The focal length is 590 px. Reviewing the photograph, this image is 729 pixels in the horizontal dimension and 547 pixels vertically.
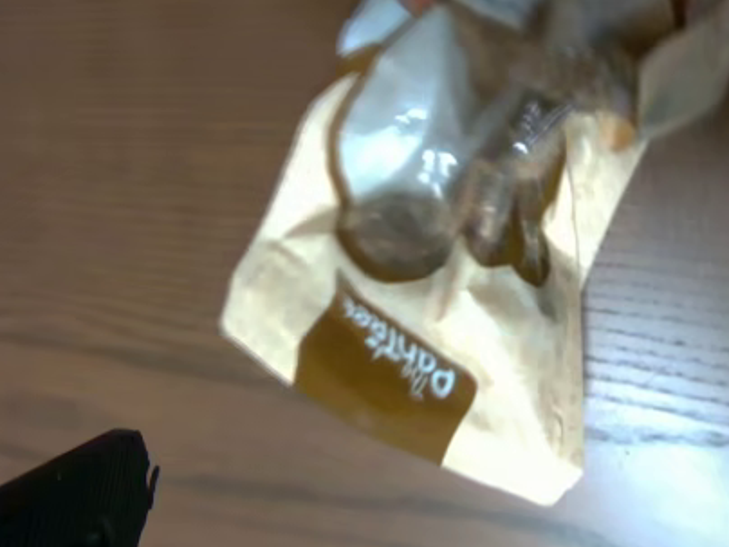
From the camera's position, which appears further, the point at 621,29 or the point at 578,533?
the point at 578,533

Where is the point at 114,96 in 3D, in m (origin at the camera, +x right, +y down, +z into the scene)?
(-0.108, -0.078, 0.266)

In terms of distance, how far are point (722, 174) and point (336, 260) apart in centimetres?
13.5

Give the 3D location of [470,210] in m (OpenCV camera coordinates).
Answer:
(0.030, -0.018, 0.165)

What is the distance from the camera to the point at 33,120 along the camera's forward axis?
0.943 ft

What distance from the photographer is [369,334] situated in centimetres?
21.6

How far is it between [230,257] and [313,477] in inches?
4.18

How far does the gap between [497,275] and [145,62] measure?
0.597ft

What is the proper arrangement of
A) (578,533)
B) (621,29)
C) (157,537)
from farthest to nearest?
(157,537)
(578,533)
(621,29)

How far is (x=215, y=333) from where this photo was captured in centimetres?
27.4

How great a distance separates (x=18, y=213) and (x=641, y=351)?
293mm

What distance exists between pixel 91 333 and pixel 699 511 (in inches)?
11.11

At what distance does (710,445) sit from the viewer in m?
0.20

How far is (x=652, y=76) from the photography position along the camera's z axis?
0.426 ft

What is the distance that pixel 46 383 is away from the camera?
1.072 feet

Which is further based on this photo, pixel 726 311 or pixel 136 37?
pixel 136 37

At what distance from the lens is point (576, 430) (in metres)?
0.19

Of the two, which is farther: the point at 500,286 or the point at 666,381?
the point at 666,381

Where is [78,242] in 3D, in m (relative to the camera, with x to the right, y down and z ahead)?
(-0.135, -0.015, 0.294)

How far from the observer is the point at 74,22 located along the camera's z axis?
0.27 meters

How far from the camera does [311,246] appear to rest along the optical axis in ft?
0.77

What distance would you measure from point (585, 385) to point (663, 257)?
0.06 meters

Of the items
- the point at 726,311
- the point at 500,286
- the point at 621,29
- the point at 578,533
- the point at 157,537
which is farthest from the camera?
the point at 157,537
